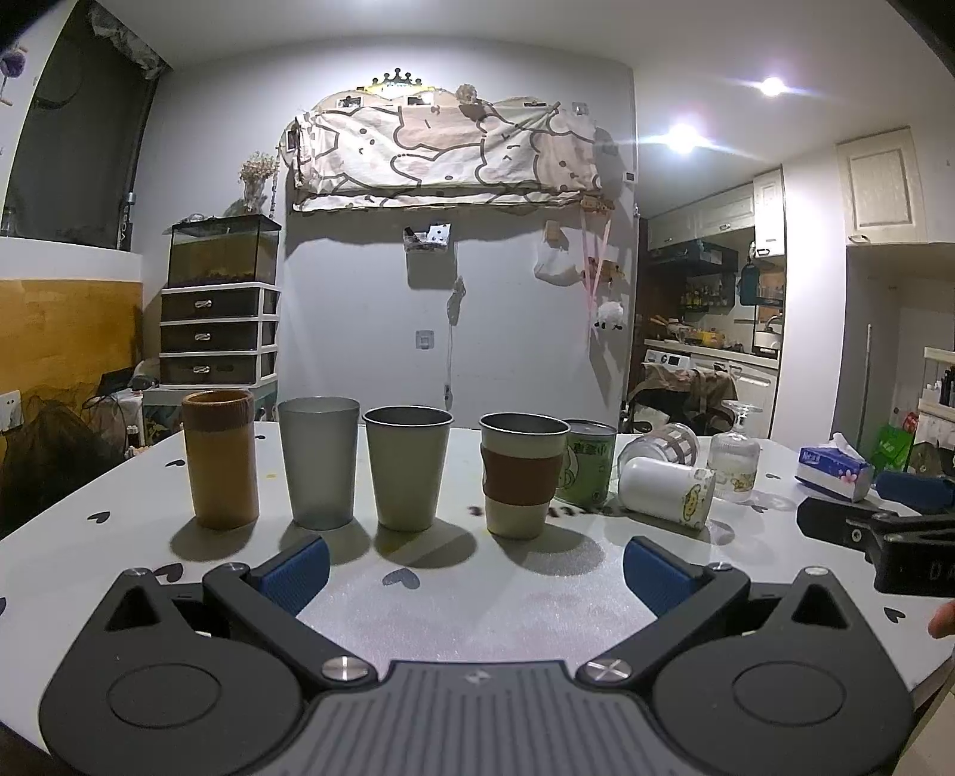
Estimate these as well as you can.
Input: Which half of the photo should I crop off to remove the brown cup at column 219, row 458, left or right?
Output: left
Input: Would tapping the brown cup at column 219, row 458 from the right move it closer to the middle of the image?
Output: no
